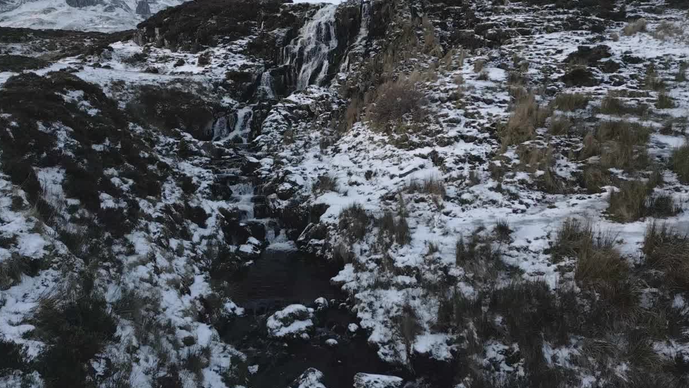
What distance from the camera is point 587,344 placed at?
187 inches

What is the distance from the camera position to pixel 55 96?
34.5 feet

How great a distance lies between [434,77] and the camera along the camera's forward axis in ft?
45.4

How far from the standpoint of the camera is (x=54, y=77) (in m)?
12.4

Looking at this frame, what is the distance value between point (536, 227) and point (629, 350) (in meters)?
2.68

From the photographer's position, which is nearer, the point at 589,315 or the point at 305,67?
the point at 589,315

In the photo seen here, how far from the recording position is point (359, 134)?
13.4m

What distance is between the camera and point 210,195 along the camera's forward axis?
37.8 ft

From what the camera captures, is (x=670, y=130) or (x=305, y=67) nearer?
(x=670, y=130)

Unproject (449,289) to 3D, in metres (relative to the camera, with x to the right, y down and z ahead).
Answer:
(1.93, 1.76, 6.48)

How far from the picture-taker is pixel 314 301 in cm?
774

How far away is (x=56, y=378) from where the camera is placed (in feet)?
12.4

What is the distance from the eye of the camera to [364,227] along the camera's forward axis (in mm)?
8916

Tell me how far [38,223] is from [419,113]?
10.4 m

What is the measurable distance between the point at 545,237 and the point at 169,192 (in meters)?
9.39

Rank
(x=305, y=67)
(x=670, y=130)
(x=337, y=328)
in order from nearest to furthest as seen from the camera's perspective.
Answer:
1. (x=337, y=328)
2. (x=670, y=130)
3. (x=305, y=67)

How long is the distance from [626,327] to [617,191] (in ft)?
10.9

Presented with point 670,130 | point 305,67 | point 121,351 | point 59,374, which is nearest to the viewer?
point 59,374

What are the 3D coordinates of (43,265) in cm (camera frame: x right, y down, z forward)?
(-433, 103, 494)

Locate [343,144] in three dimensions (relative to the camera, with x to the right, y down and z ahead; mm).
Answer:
(-45, -1894, 13512)

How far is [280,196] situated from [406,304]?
254 inches

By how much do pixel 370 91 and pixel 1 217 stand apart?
1325 centimetres

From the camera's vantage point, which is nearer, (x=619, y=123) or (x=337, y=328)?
(x=337, y=328)
